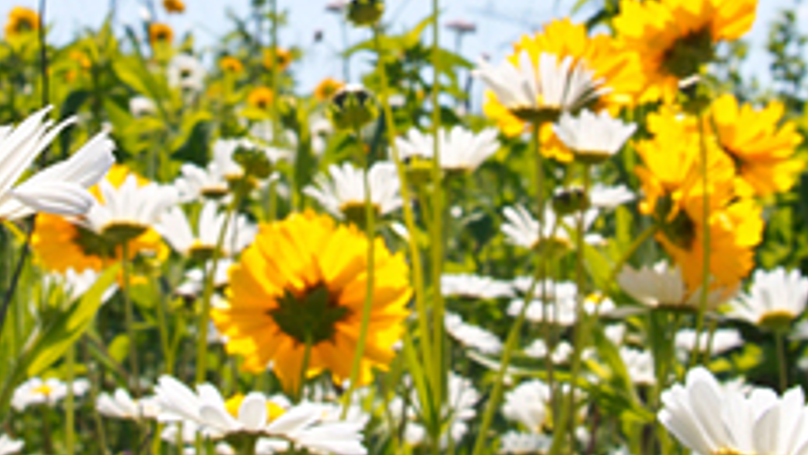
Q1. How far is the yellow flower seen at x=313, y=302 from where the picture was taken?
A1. 66.7 cm.

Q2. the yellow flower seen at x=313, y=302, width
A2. 5.3 cm.

